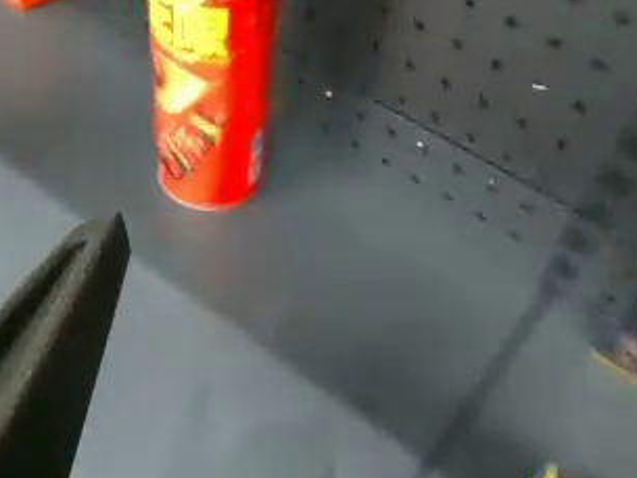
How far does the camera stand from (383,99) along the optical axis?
41.9 centimetres

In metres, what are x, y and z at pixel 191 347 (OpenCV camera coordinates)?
(-0.065, 0.056, 0.350)

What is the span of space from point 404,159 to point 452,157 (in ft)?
0.11

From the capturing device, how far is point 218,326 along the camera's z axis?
360 mm

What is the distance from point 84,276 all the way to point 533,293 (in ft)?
1.10

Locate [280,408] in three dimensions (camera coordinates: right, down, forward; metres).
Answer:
(-0.018, 0.083, 0.334)

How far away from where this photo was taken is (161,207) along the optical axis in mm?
410

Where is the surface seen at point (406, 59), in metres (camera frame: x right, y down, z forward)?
(0.051, -0.103, 0.393)

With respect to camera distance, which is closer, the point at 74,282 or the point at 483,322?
the point at 74,282

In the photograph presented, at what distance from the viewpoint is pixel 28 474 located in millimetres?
82

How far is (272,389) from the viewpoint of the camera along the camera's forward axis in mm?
340

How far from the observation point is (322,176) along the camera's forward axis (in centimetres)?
44.0

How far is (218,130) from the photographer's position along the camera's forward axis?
0.38 m

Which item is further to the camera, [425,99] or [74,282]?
[425,99]

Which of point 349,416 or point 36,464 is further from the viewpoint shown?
point 349,416

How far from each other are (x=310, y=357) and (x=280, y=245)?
7.6cm

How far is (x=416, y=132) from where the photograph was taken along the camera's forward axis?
0.42m

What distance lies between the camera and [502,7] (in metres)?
0.34

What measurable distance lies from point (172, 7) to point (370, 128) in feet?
0.50

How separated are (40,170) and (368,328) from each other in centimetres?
22.1

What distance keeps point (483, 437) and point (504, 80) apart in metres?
0.19
